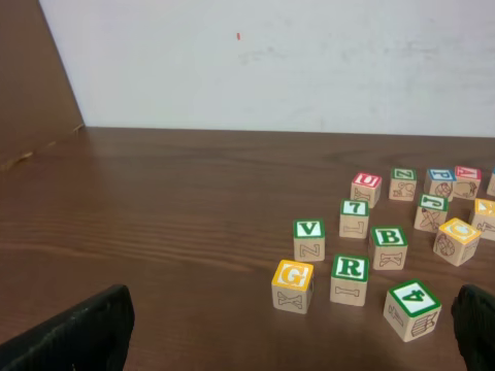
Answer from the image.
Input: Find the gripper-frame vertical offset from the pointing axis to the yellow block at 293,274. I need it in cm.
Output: 12.0 centimeters down.
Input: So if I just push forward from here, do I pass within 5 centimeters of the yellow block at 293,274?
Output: No.
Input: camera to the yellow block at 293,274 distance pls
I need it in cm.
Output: 28.4 centimeters.
